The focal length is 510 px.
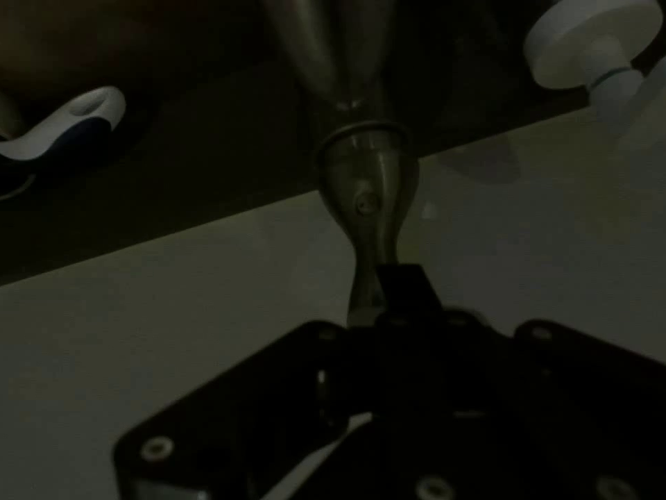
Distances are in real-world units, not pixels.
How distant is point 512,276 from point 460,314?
20.3cm

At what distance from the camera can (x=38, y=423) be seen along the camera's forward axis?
1.222ft

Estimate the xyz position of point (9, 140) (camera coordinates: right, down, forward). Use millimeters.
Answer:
(-215, -73, 330)

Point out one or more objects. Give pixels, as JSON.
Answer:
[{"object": "tap handle", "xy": [370, 271]}]

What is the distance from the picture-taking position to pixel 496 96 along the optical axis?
13.12 inches

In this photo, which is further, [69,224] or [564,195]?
[69,224]

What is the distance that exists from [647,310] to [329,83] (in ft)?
0.841

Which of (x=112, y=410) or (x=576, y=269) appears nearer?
(x=576, y=269)

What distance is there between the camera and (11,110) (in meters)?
0.342

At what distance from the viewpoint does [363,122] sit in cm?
23.0

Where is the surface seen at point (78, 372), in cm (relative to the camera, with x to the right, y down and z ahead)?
(-19.2, 9.2, 37.5)

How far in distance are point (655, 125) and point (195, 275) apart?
0.289m

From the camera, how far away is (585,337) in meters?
0.123

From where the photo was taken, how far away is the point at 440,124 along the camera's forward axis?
34.1 centimetres

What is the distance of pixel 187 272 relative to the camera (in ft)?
1.220

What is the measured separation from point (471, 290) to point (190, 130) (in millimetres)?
235

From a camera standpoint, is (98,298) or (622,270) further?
(98,298)

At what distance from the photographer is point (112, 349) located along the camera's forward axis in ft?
1.222
